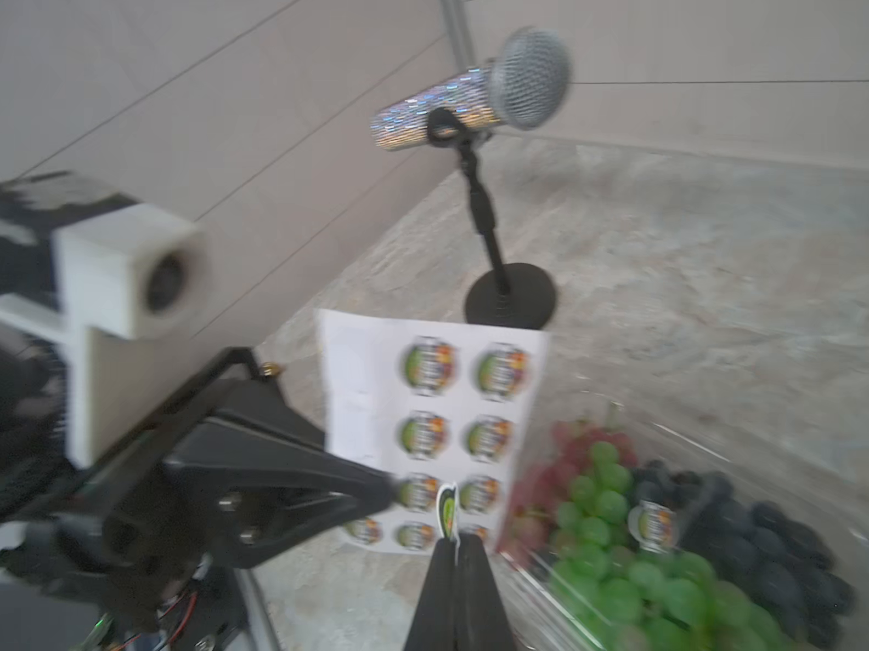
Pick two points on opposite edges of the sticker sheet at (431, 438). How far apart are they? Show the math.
Physical size ≈ 7.7 cm
Opposite edges: (327, 428), (520, 447)
Apparent size = √((520 − 327)² + (447 − 428)²) = 194 px
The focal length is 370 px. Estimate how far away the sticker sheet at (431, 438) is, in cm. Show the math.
Distance = focal length × physical size ÷ apparent size = 370 × 7.7 ÷ 194 = 14.7 cm
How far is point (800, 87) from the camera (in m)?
0.398
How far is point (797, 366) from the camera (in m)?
0.310
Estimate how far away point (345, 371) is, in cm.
13.5
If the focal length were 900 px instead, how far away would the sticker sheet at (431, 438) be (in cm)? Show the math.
Distance = focal length × physical size ÷ apparent size = 900 × 7.7 ÷ 194 = 35.7 cm
